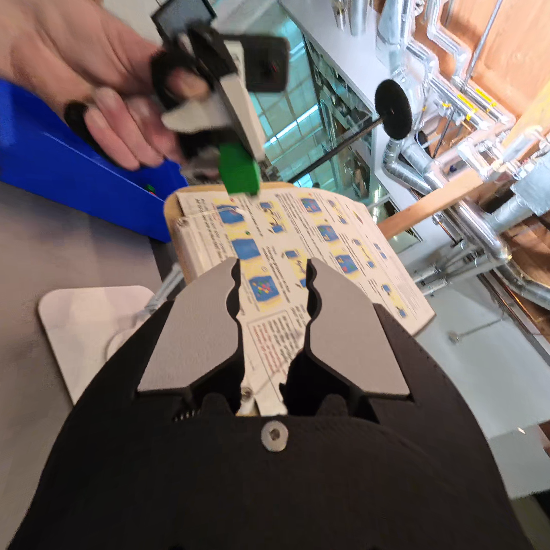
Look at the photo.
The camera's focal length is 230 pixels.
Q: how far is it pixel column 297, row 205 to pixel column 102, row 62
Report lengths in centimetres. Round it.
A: 26
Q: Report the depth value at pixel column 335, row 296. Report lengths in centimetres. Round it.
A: 10
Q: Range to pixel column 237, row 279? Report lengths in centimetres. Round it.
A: 12
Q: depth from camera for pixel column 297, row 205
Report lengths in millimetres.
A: 367
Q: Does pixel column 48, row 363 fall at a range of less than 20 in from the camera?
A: Yes.
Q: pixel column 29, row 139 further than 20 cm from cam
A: Yes.
